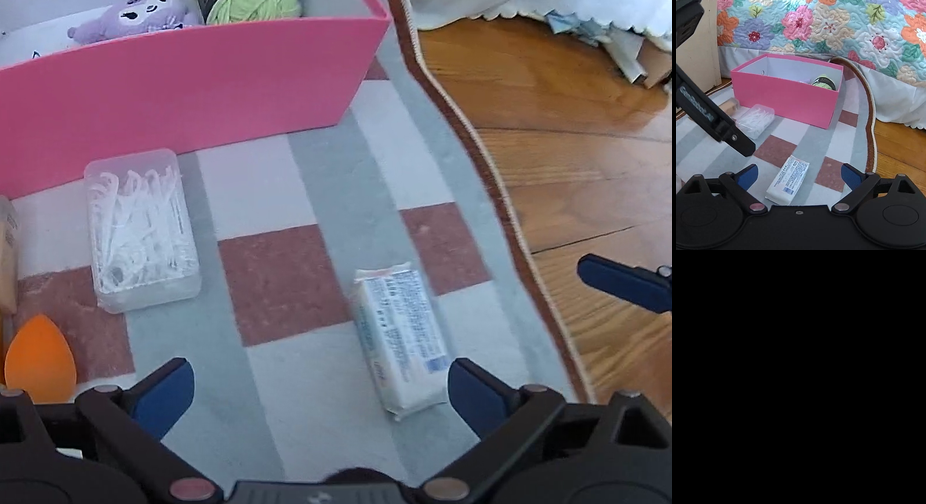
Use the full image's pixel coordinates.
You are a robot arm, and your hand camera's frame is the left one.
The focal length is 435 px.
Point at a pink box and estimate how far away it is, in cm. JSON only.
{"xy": [150, 78], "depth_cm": 20.6}
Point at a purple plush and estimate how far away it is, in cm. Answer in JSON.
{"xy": [139, 12], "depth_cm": 28.0}
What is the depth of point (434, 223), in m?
0.316
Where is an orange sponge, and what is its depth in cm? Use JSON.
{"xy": [36, 359], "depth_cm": 17.8}
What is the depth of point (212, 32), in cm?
19.6
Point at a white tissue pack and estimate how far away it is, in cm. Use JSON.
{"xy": [399, 337], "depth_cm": 24.3}
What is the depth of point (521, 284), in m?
0.316
